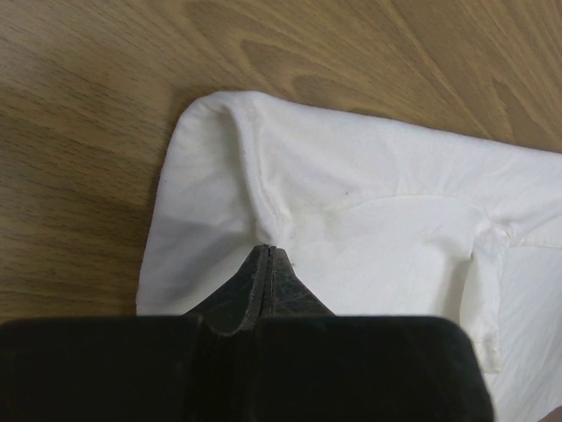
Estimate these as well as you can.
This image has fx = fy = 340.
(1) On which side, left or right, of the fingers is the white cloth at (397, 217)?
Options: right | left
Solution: right
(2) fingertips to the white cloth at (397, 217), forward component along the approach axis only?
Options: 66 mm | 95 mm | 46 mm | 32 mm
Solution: 46 mm
